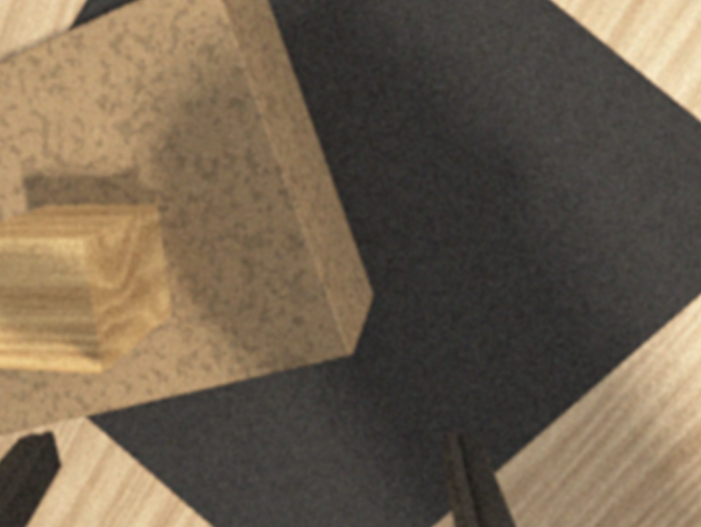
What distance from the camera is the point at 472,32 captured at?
0.176 m

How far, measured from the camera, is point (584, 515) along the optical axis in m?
0.231

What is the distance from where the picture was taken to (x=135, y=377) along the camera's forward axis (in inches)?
7.50

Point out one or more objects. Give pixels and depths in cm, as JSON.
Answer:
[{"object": "block", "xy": [63, 286], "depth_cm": 14.0}, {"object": "box", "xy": [131, 133], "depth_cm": 16.1}]

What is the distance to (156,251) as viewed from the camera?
0.169 metres

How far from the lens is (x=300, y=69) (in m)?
0.190

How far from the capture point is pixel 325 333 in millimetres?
172

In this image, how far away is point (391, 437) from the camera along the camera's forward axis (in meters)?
0.235
